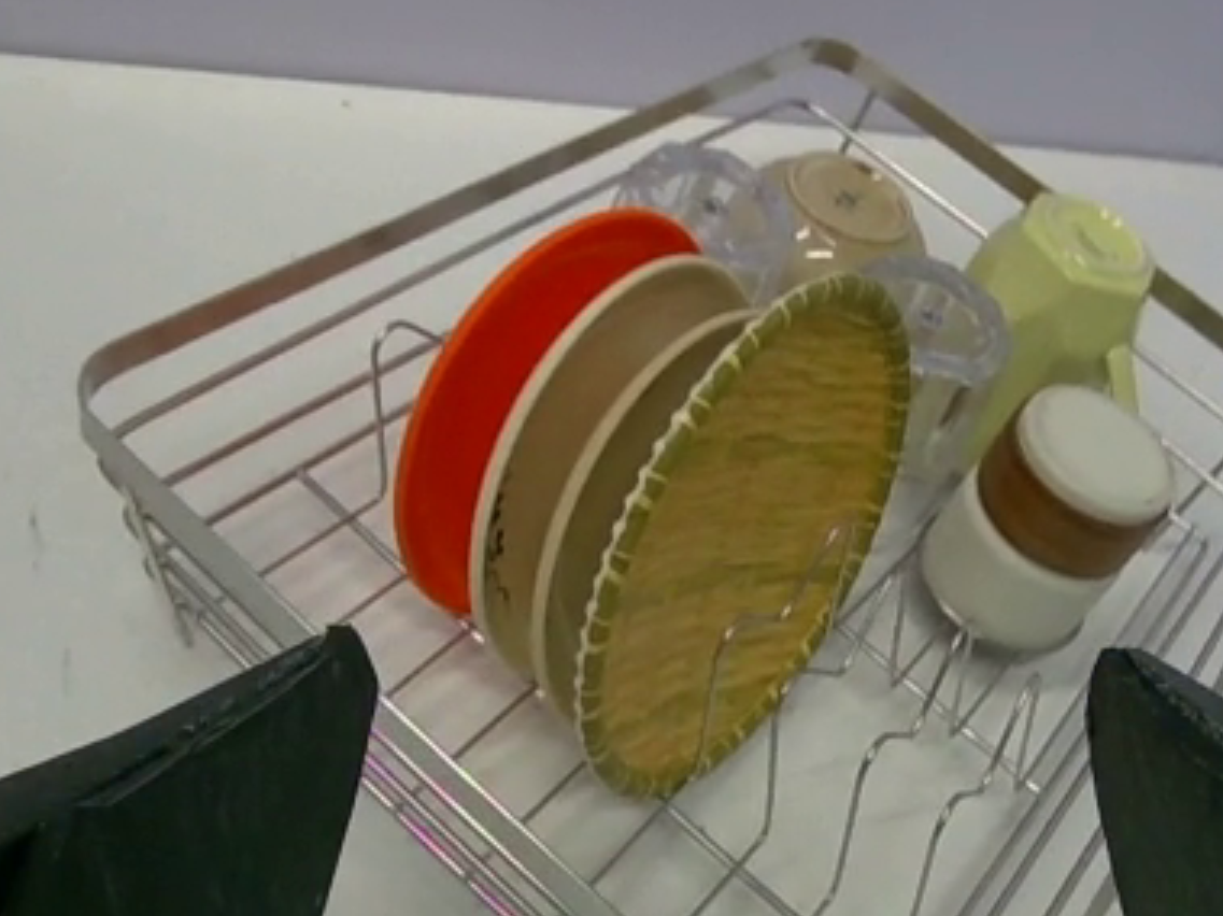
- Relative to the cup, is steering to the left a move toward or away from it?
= away from
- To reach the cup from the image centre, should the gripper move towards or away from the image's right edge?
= towards
